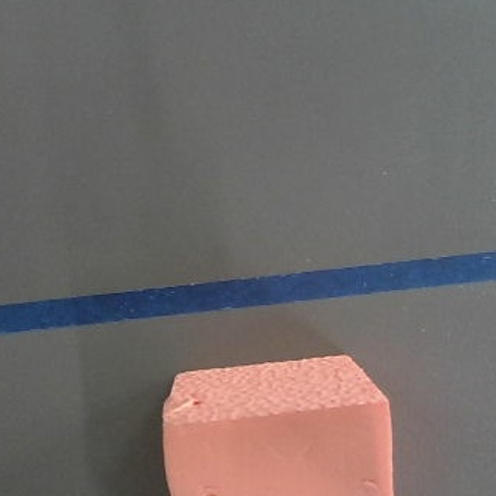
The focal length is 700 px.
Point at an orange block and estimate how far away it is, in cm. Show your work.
Pixel: (274, 447)
Edge pixels: (167, 476), (391, 463)
Apparent size = √((391 - 167)² + (476 - 463)²) = 224 px
True size ≈ 5.9 cm
Depth = focal length × true size / apparent size = 700 × 5.9 / 224 = 18.4 cm
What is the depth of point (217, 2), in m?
0.240
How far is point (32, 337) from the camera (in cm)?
23.7
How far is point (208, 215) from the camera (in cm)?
24.0
